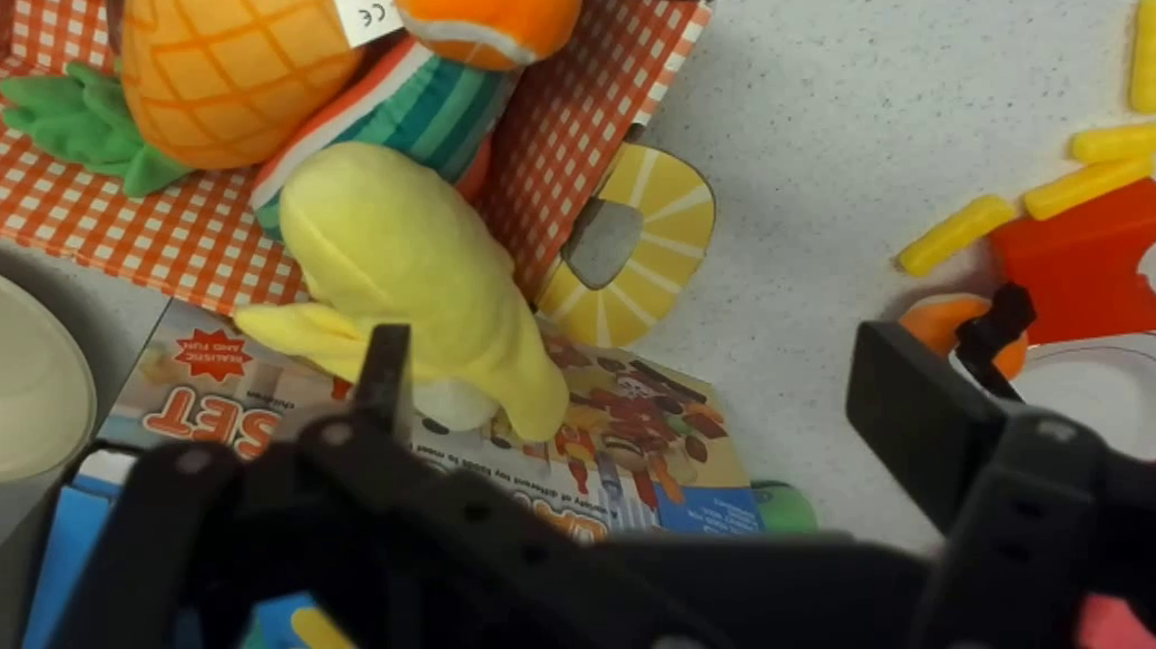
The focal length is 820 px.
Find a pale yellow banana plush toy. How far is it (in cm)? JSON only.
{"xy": [402, 257], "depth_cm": 23.9}
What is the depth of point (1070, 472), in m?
0.10
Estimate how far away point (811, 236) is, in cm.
39.7
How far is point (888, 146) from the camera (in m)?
0.37
